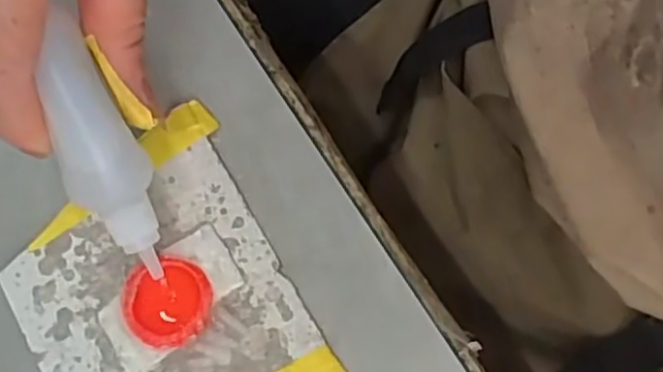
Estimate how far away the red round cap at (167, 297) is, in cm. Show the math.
Opposite edges: (166, 256), (166, 348)
Actual size ≈ 3.2 cm
Size in pixels = 348 - 256 = 92 px
Focal length ≈ 700 px
Distance from the camera = focal length × actual size / size in pixels = 700 × 3.2 / 92 = 24.3 cm
